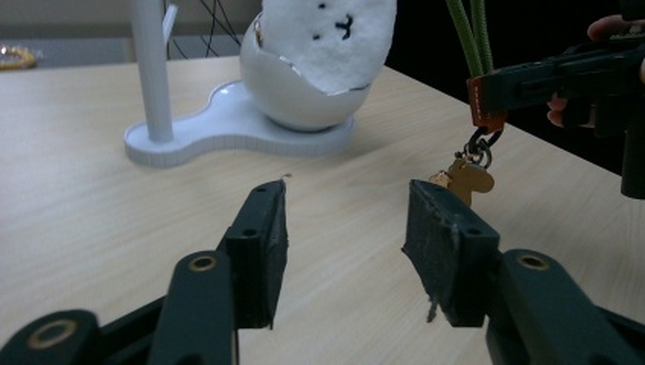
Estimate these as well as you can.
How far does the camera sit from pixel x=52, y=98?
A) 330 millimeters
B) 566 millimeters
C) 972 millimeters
A

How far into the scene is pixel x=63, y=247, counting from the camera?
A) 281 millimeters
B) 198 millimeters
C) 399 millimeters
B

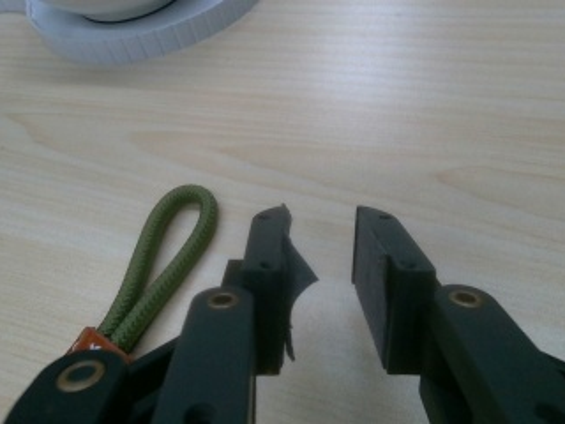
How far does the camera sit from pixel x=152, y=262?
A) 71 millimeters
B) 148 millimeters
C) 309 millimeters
B

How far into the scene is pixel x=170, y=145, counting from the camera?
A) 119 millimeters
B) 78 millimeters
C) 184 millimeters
C

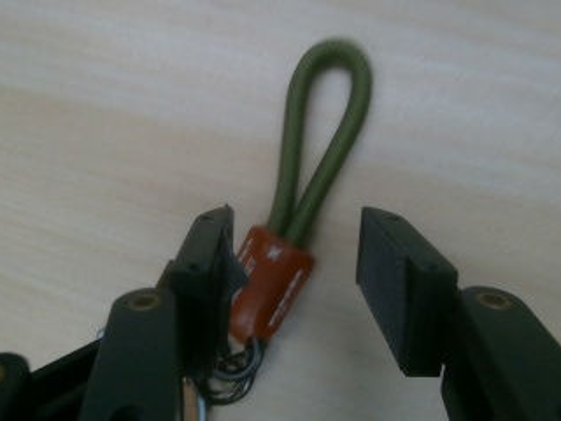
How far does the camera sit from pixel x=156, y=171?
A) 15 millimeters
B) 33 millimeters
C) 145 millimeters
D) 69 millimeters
C

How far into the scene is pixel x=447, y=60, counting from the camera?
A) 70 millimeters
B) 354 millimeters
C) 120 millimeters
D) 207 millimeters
C

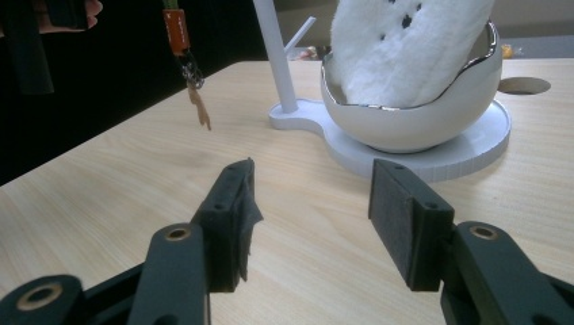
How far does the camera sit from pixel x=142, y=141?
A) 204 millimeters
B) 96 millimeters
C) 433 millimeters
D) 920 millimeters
C

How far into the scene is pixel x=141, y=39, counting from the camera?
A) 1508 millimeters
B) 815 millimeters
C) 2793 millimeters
B

